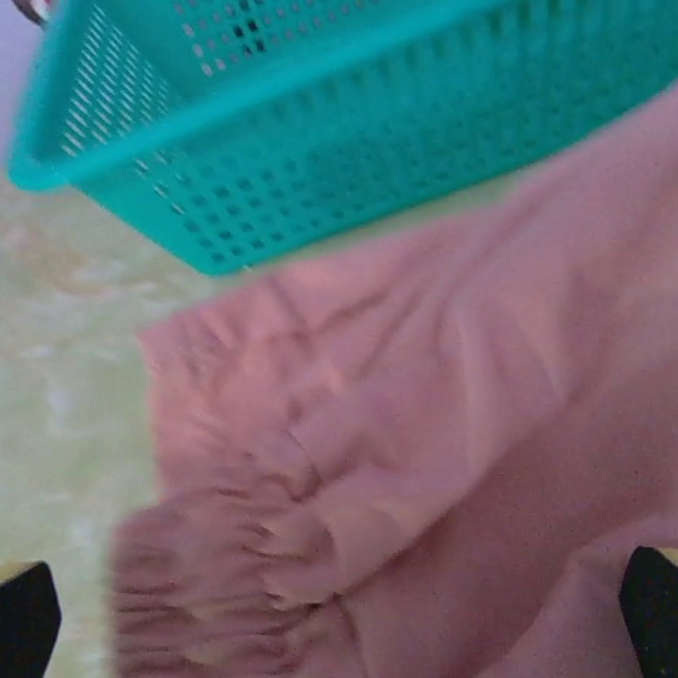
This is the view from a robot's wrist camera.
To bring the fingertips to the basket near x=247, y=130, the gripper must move 3.3 cm left, 5.9 cm up and 16.6 cm forward.
